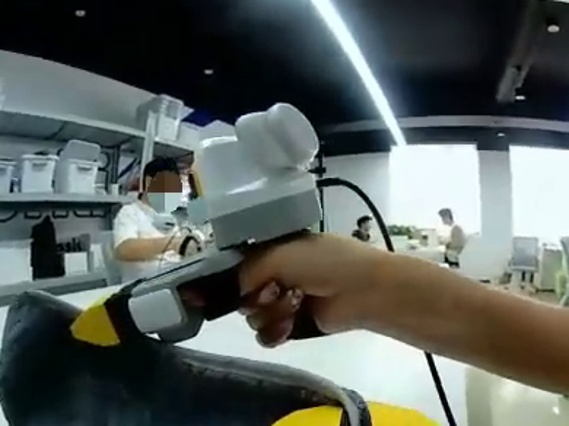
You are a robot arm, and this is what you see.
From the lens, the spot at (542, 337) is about 129 mm away.
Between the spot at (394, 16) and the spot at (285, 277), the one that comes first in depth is the spot at (285, 277).
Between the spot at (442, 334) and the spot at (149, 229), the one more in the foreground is the spot at (442, 334).
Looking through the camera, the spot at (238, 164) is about 176 mm away.
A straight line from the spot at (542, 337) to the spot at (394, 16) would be 3407 mm long.
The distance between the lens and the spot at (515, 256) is 4148 mm.
